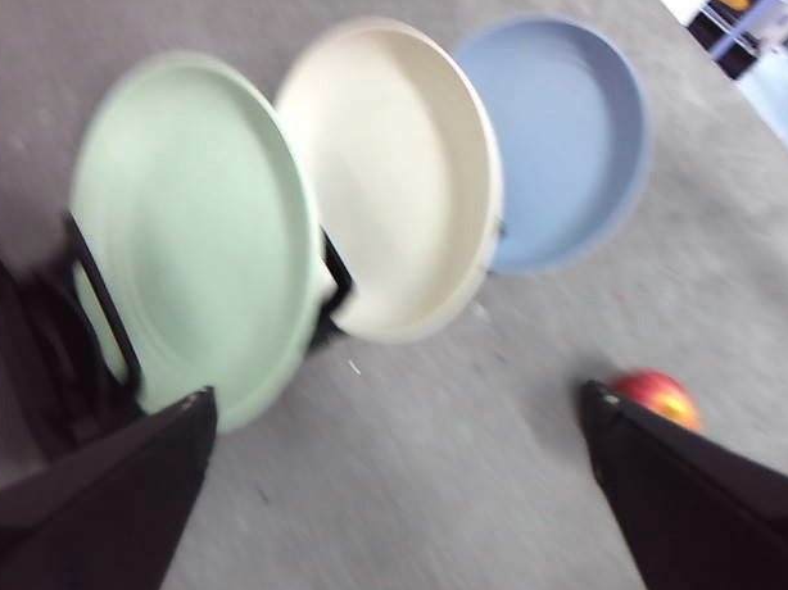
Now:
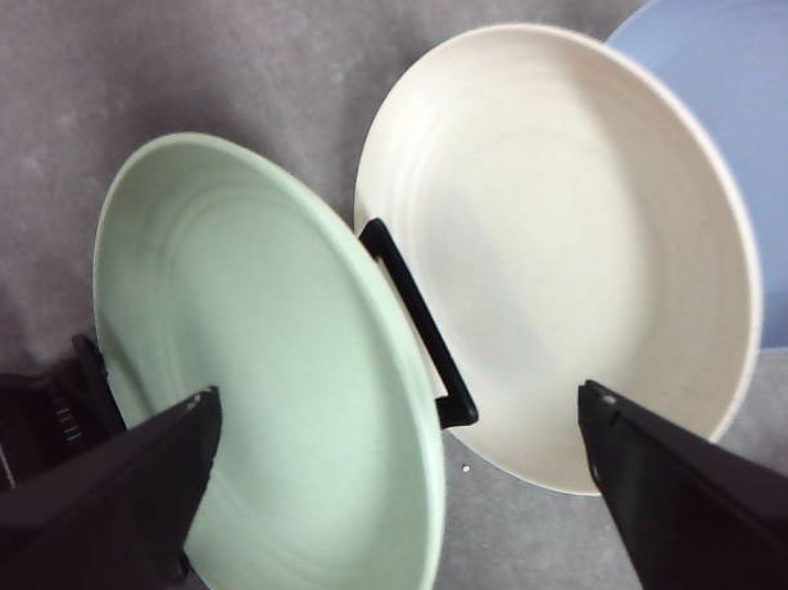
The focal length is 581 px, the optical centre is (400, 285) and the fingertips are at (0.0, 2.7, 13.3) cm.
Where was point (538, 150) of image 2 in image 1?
[383, 112]
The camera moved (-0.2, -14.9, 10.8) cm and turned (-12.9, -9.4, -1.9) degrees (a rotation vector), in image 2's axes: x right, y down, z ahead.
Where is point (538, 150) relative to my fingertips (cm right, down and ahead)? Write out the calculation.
In image 1: (383, 112)
Lens distortion: small
Corrected for the turn = (383, 112) rotated by (12.9, 9.4, 1.9) degrees = (491, -45)
Shift in y = -45 − 150 = -195 px
Pixels from centre = -45 − 285 = -330 px
Depth = (focal length × move down − pixels from centre × move ahead) / shift = (581 × (-14.9) − (-330) × 10.8) / (-195) = (-8656.9 − (-3564)) / (-195) = -5092.9 / (-195) = 26.1 cm
Right of the camera = (x − centre x) × depth / focal length = (538 − 400) × 26.1 / 581 = 6.2 cm
Down from the camera = (y − centre y) × depth / focal length = (150 − 285) × 26.1 / 581 = -6.1 cm
From the fingertips = (right, down, depth) − fingertips = (6.2, -6.1, 26.1) − (0.0, 2.7, 13.3) = (6.2, -8.8, 12.8) cm
Would closing now pinch that exact spot? no
